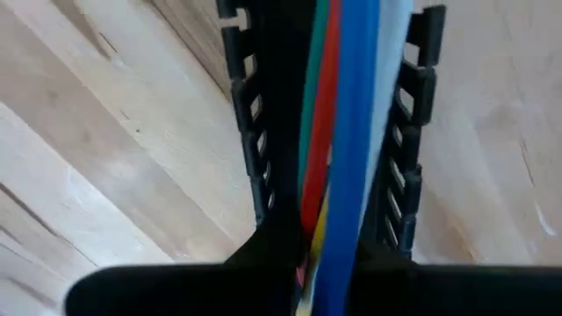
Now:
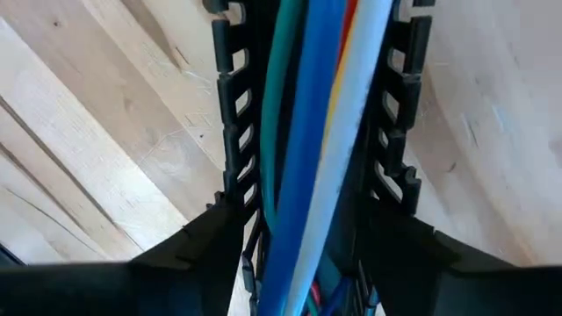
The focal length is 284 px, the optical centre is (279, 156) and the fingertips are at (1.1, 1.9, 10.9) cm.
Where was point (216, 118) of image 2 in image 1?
[157, 111]
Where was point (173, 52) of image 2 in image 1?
[98, 39]
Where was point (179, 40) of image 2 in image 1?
[106, 28]
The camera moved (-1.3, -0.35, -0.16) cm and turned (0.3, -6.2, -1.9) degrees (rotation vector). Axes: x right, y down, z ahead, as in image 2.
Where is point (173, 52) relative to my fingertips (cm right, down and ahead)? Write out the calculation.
In image 1: (98, 39)
Lens distortion: small
Corrected for the turn = (98, 39) rotated by (-0.3, 6.2, 1.9) degrees = (142, 42)
Parallax in x = 142 - 173 = -31 px
Pixels from centre = 142 - 279 = -137 px
Depth = (focal length · move right - pixels from centre · move ahead) / parallax = (284 · (-1.3) - (-137) · (-0.16)) / (-31) = (-369.2 - 21.92) / (-31) = -391.12 / (-31) = 12.6 cm
Right of the camera = (x - centre x) · depth / focal length = (173 - 279) · 12.6 / 284 = -4.7 cm
Down from the camera = (y - centre y) · depth / focal length = (52 - 156) · 12.6 / 284 = -4.6 cm
From the fingertips = (right, down, depth) - fingertips = (-4.7, -4.6, 12.6) - (1.1, 1.9, 10.9) = (-5.8, -6.5, 1.7) cm
Between the fingers? no
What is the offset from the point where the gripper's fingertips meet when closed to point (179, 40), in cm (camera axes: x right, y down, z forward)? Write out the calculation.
In image 1: (106, 28)
Lens distortion: small
Corrected for the turn = (106, 28) rotated by (-0.3, 6.2, 1.9) degrees = (150, 32)
Parallax in x = 150 - 179 = -29 px
Pixels from centre = 150 - 279 = -129 px
Depth = (focal length · move right - pixels from centre · move ahead) / parallax = (284 · (-1.3) - (-129) · (-0.16)) / (-29) = (-369.2 - 20.64) / (-29) = -389.84 / (-29) = 13.4 cm
Right of the camera = (x - centre x) · depth / focal length = (179 - 279) · 13.4 / 284 = -4.7 cm
Down from the camera = (y - centre y) · depth / focal length = (40 - 156) · 13.4 / 284 = -5.5 cm
From the fingertips = (right, down, depth) - fingertips = (-4.7, -5.5, 13.4) - (1.1, 1.9, 10.9) = (-5.8, -7.4, 2.5) cm
Between the fingers? no
